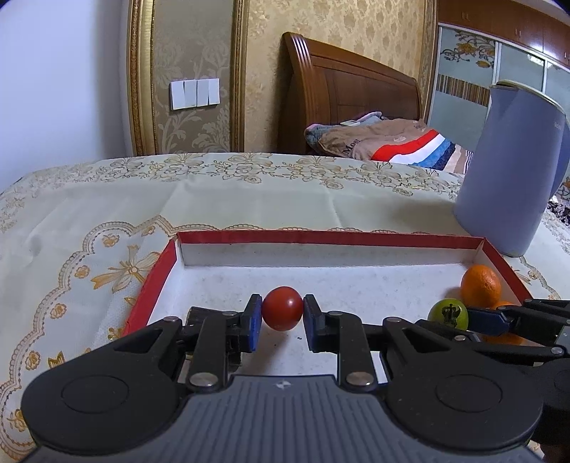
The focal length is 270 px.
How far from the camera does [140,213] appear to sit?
29.6cm

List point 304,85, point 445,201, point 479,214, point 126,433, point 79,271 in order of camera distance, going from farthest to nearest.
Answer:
point 304,85 → point 445,201 → point 479,214 → point 79,271 → point 126,433

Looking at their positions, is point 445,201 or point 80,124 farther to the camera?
point 80,124

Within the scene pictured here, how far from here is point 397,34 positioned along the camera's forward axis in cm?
152.5

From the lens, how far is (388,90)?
1.53 metres

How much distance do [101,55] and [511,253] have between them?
1.04m

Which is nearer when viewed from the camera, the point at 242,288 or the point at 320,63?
the point at 242,288

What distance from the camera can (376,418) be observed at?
0.04 meters

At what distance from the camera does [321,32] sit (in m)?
1.02

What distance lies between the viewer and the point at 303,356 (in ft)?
0.54

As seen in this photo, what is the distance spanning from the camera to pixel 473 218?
308 mm

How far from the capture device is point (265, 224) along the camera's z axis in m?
0.29

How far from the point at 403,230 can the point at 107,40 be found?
0.89m

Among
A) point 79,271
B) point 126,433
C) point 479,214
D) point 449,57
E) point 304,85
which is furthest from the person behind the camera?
point 449,57

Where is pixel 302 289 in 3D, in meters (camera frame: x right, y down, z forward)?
(0.016, 0.042, 0.213)

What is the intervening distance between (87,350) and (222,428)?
16.9 centimetres

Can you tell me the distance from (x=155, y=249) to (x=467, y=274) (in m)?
0.29

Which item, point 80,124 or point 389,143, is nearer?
point 80,124

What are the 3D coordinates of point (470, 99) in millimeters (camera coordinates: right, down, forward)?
(2359, -1730, 2399)

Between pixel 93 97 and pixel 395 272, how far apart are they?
0.86 meters

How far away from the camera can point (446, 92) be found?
260.9 cm

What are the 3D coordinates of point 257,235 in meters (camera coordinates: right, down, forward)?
(-0.020, -0.001, 0.217)

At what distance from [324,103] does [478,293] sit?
110.3 cm
